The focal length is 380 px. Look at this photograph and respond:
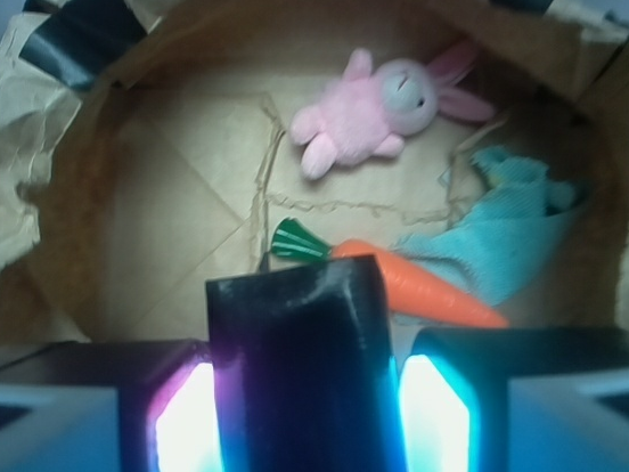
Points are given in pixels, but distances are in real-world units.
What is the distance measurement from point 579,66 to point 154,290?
0.728ft

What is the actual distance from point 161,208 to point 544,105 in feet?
0.710

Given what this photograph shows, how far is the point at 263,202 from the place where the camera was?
211mm

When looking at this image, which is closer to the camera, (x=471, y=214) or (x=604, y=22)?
(x=604, y=22)

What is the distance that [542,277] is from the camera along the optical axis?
0.663 feet

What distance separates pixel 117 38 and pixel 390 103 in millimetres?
116

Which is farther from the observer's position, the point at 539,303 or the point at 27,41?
the point at 539,303

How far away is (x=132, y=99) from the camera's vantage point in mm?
211

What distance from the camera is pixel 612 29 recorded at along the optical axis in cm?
9.6

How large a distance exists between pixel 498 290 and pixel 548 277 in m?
0.030

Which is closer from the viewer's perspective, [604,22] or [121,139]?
[604,22]

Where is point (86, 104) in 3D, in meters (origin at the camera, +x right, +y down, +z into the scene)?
(-0.077, -0.045, 0.120)

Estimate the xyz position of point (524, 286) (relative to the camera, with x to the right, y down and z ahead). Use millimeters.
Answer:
(113, 27, 202)

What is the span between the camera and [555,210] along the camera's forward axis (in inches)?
7.15

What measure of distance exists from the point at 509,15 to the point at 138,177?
194mm

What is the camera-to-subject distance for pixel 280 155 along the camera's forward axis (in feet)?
0.691

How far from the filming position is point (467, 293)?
0.650 ft

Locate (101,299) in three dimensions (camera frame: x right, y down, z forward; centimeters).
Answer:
(-12.4, 3.7, 21.1)

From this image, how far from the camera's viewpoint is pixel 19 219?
0.347 feet

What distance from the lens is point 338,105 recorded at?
18.0cm

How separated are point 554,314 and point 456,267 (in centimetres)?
6.4
